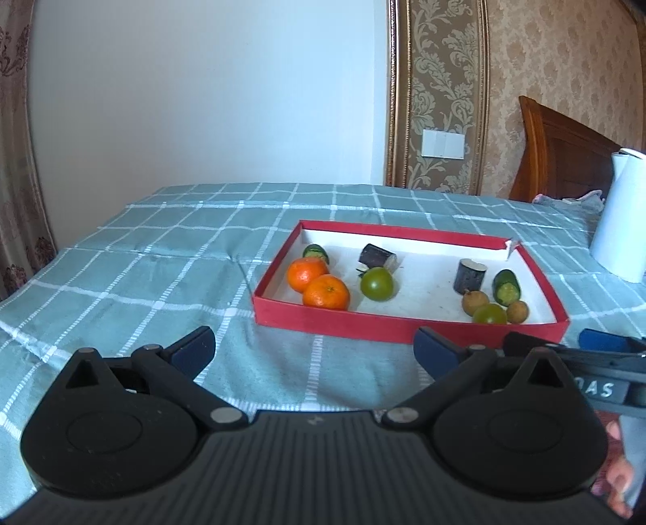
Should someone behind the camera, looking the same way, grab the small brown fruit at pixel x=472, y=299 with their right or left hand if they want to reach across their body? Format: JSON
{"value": "left"}

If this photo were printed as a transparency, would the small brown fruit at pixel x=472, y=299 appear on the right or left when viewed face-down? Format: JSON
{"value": "left"}

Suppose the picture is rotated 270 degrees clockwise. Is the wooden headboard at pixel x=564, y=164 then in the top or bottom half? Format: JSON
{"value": "top"}

